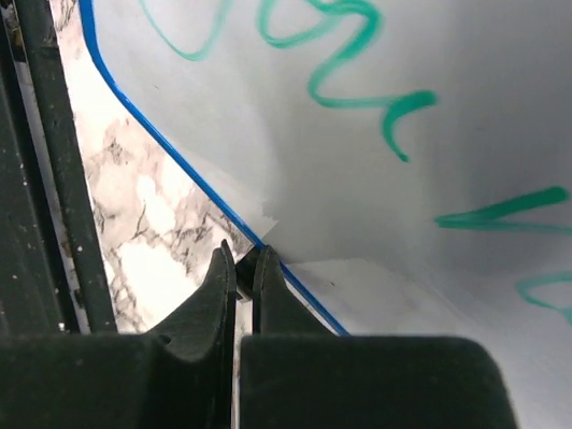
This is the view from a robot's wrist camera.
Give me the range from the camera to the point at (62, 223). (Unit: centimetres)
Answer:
21.1 centimetres.
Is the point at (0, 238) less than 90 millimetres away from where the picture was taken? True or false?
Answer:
False.
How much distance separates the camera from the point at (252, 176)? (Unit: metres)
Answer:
0.170 metres.
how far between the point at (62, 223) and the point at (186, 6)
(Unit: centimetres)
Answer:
12.7 centimetres.
